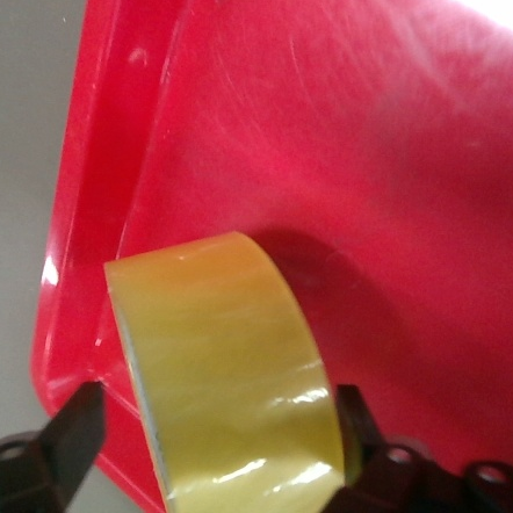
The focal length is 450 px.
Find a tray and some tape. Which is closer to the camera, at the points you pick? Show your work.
Tray: at (402, 188), depth ≈ 16.3 cm
Tape: at (228, 351), depth ≈ 13.7 cm
Comparison: 13.7 < 16.3
Answer: tape
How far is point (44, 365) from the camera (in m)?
0.272
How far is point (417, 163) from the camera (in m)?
0.158
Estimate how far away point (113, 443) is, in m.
0.273
